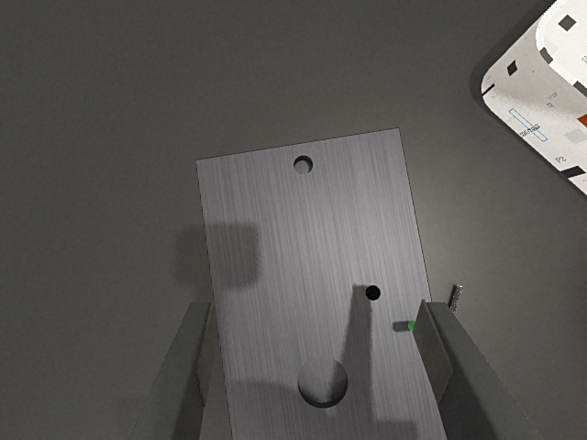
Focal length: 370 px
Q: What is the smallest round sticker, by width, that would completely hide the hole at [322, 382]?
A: ~1 in
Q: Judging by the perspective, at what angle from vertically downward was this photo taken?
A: ~6°
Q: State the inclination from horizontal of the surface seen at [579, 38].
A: ~0°
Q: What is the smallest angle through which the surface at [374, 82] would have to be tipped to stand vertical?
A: ~90°
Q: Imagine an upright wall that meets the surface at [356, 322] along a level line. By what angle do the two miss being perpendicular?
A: ~0°
